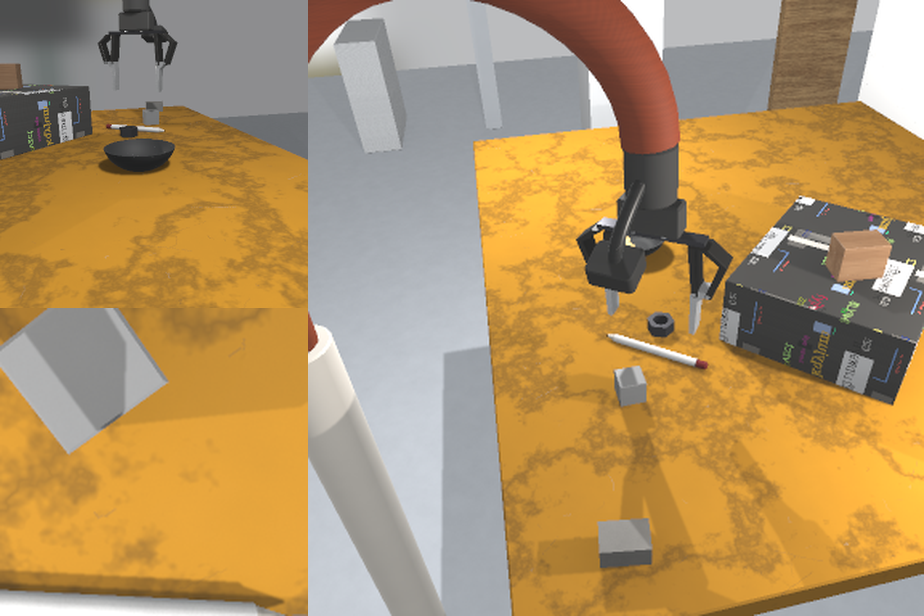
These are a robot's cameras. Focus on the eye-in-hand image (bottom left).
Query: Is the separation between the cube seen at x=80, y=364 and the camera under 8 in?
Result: yes
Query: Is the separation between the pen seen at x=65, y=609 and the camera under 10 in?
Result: yes
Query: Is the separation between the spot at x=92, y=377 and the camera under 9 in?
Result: yes
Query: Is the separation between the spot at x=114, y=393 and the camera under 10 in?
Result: yes
